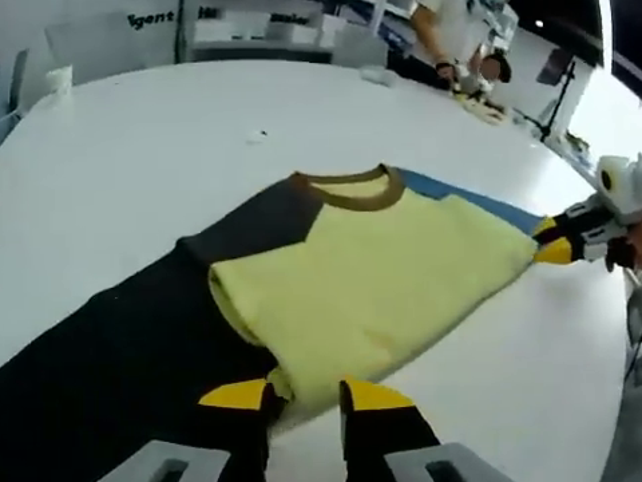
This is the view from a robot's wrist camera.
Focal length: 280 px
- distance camera to point (435, 115): 27.0 in.
- est. distance point (158, 158) to point (486, 406): 15.1 in.
- d_depth(point (177, 44), point (310, 70)): 36.2 in.
- point (383, 192) z distance from camera: 11.9 in.
- distance from camera to point (158, 158): 10.6 in.
- straight-line distance point (383, 192) to point (177, 44): 95.2 in.
